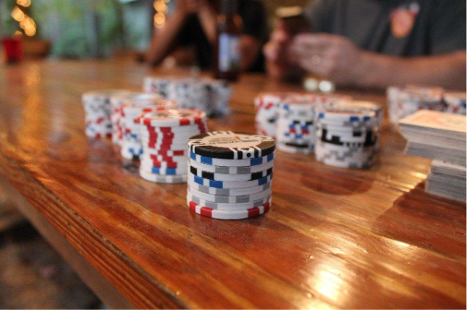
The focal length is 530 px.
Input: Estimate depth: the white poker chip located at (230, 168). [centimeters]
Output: 24.1cm
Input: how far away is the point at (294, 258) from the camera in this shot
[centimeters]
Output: 21.6cm
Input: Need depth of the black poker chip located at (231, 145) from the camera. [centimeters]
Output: 25.0cm
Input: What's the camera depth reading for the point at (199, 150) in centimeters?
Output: 24.5cm
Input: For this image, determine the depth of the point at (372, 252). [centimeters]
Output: 22.1cm
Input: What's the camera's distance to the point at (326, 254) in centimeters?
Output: 21.9cm
